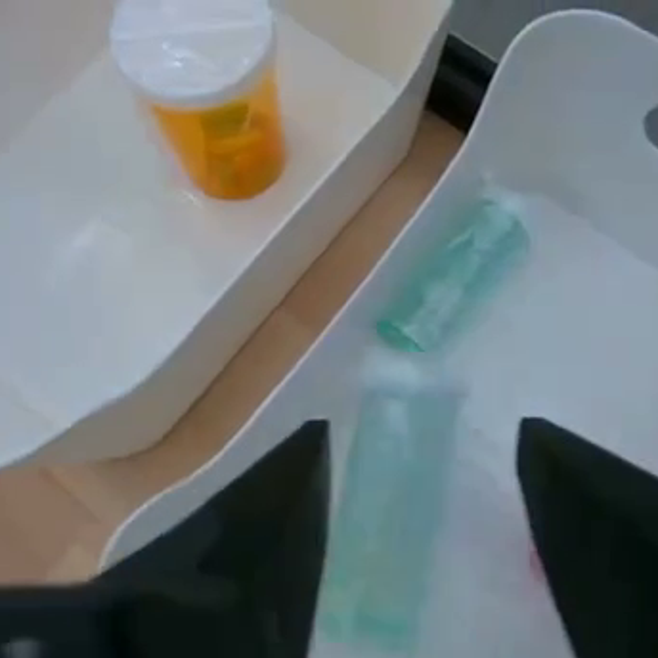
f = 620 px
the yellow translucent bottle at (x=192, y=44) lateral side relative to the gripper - left
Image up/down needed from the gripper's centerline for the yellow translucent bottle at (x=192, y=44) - up
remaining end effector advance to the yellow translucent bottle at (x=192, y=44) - 9 cm
